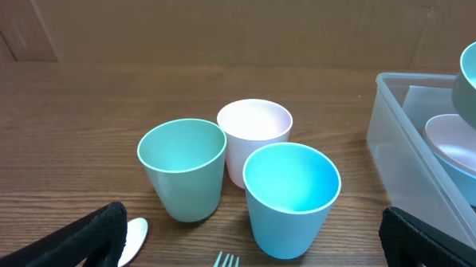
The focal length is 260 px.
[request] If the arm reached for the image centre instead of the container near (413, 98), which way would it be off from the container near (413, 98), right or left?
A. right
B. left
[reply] B
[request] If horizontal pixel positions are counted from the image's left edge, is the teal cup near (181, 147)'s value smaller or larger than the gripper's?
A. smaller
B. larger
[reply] A
